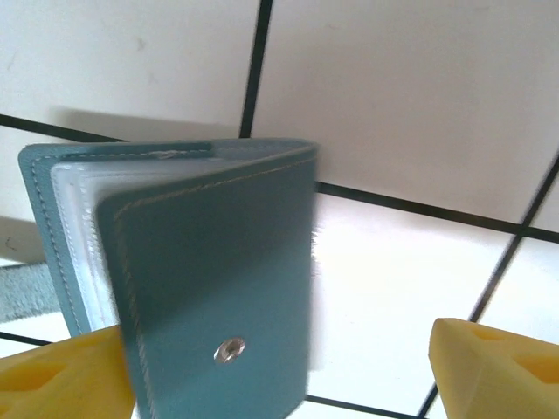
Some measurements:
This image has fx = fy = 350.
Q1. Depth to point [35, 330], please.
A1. 0.153m.

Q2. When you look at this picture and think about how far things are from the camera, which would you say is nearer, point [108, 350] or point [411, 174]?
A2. Point [108, 350].

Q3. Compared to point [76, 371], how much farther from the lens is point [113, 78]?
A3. 0.041m.

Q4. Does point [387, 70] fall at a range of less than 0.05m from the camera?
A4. No.

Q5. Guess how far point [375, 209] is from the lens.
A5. 0.119m.

